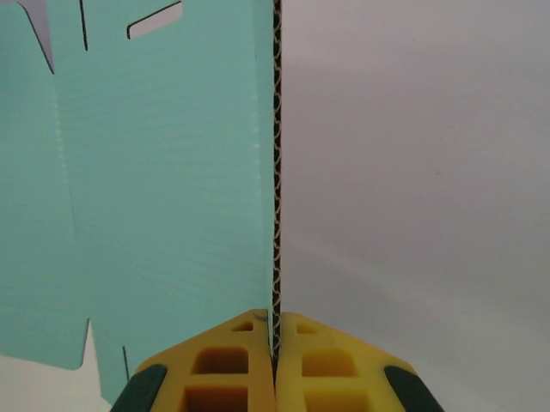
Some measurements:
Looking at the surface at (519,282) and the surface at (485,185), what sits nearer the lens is the surface at (519,282).
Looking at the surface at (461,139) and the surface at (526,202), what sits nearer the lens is the surface at (526,202).
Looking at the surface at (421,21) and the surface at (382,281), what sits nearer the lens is the surface at (382,281).
